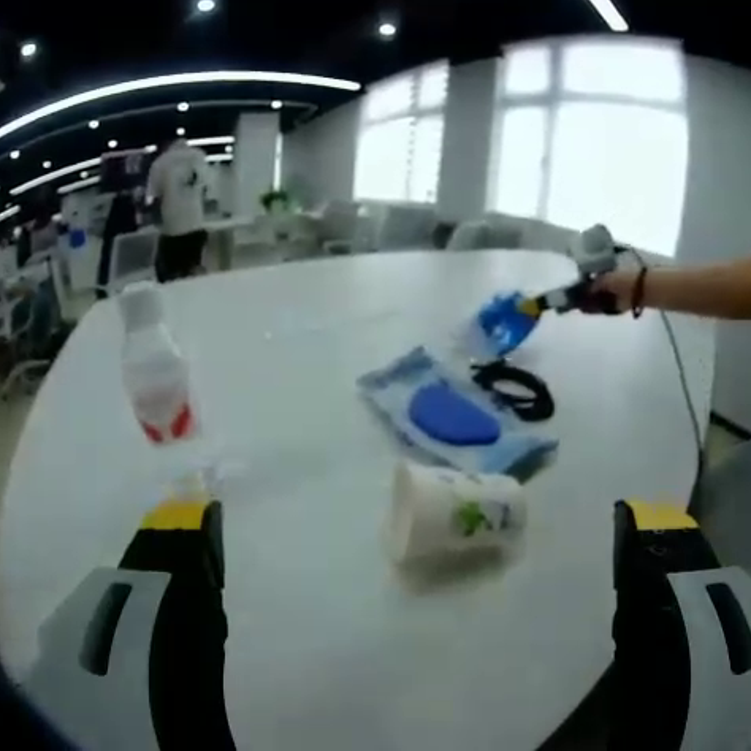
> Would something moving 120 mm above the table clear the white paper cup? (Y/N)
Y.
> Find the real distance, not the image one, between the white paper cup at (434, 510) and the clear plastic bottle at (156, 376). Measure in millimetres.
My estimate is 201 mm.
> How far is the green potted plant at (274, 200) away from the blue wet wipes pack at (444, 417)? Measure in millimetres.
Somewhere around 3316 mm.
